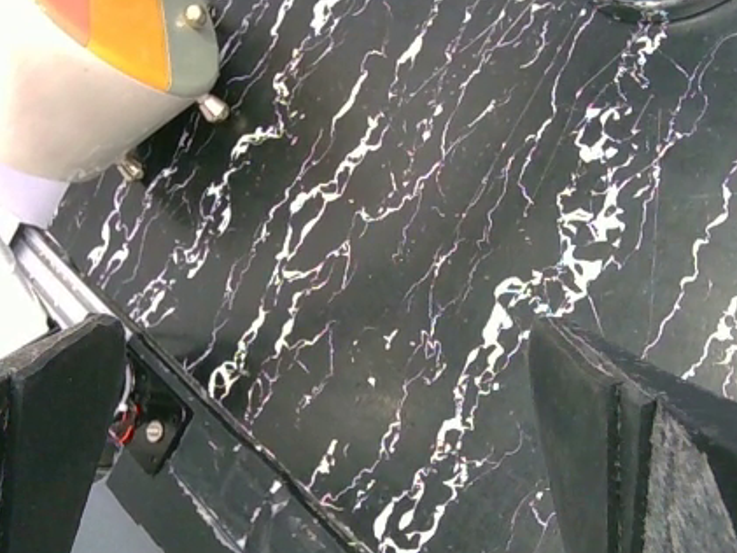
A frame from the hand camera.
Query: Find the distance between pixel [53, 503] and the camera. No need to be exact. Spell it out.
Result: One hundred thirteen millimetres
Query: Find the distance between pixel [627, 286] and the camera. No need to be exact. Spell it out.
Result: Four hundred thirty-one millimetres
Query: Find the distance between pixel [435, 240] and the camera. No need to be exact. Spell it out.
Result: Five hundred seventeen millimetres
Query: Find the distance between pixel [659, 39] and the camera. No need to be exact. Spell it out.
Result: Four hundred fifty-eight millimetres
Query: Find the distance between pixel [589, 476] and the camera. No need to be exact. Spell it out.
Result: One hundred sixteen millimetres
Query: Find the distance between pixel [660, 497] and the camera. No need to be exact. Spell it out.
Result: Ninety-one millimetres
